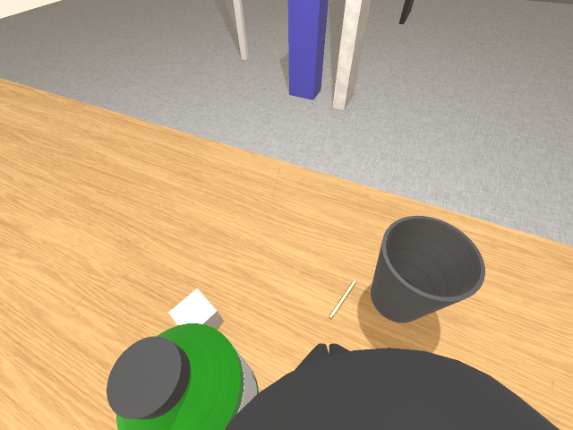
Query: Range to the cup at x=425, y=267?
Result: 25.7 centimetres
Query: hey which is further back, the block at x=196, y=311 or the bottle at x=180, y=382
Result: The block
Query: closer to camera: the surface at x=465, y=218 or the surface at x=406, y=104?
Result: The surface at x=465, y=218
Query: Tell me if the surface at x=294, y=64 is beyond 240 centimetres from the camera. Answer yes or no.
Result: No
Query: Is it the surface at x=27, y=179 or the surface at x=430, y=154 that's farther from the camera?
Result: The surface at x=430, y=154
Query: From the camera, how far is the surface at x=397, y=51?
Result: 218.4 centimetres
Query: How far does the camera sit from the surface at x=302, y=292?
Result: 28.1 centimetres
Query: Distance between the block at x=196, y=311 and the bottle at x=180, y=382 please
Result: 13.4 centimetres
